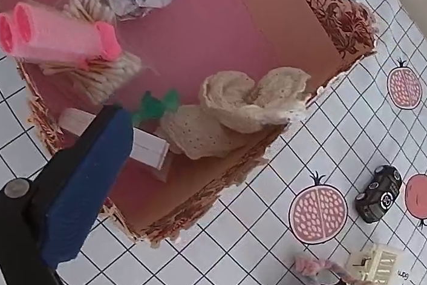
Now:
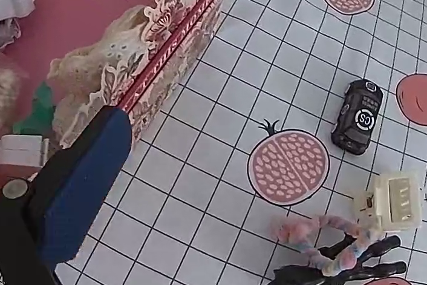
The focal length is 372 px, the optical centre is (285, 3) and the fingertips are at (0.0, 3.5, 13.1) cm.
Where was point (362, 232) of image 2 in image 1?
[353, 282]
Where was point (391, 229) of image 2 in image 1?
out of view
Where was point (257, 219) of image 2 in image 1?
[282, 247]
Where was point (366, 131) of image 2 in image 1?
[384, 209]
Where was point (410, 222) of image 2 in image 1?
out of view
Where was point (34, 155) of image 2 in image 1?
[156, 157]
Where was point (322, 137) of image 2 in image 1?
[348, 200]
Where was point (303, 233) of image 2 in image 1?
[315, 269]
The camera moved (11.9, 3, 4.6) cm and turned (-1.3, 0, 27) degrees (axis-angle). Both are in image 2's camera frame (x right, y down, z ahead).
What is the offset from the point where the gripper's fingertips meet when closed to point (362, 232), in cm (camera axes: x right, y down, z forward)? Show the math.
In image 1: (353, 282)
Lens distortion: too large to triangulate
Depth ≈ 20.3 cm
Right of the camera ≈ 5.0 cm
Down from the camera ≈ 14.7 cm
From the fingertips = (right, down, depth) - fingertips = (5.0, 14.7, 20.3) - (0.0, 3.5, 13.1) = (5.0, 11.2, 7.2) cm
Between the fingers? no
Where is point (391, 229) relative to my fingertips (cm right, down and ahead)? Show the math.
In image 1: out of view, so can't triangulate
Depth ≈ 24.4 cm
Right of the camera ≈ 8.3 cm
Down from the camera ≈ 17.7 cm
From the fingertips = (right, down, depth) - fingertips = (8.3, 17.7, 24.4) - (0.0, 3.5, 13.1) = (8.3, 14.2, 11.3) cm
Between the fingers? no
